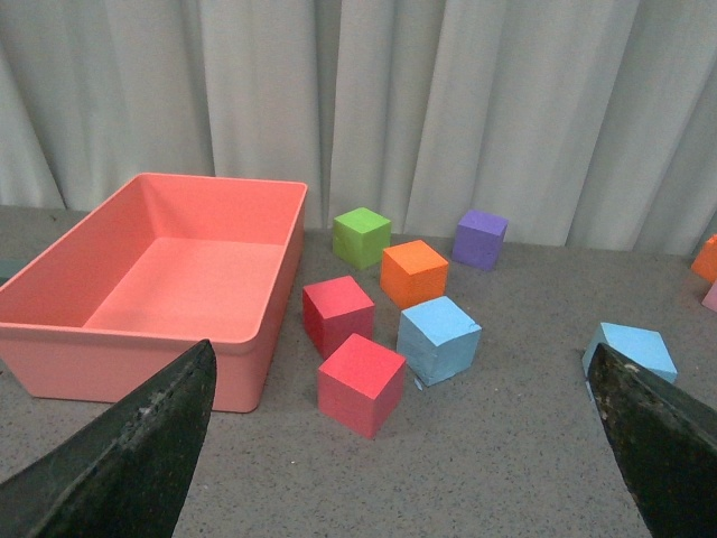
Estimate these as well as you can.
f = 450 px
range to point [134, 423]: 3 in.
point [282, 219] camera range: 26 in.
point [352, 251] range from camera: 25 in.
